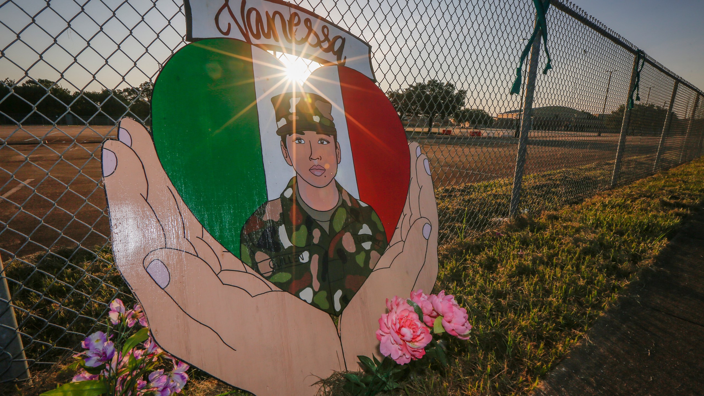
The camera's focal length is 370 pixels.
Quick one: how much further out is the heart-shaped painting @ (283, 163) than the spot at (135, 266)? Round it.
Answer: about 22 cm
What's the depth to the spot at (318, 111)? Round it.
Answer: about 121 cm
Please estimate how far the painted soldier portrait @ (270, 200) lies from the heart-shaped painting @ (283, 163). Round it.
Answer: about 12 cm
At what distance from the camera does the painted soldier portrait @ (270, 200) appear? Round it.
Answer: about 111 cm
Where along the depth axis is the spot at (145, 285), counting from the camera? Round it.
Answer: about 93 cm
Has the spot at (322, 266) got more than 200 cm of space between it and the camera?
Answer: no
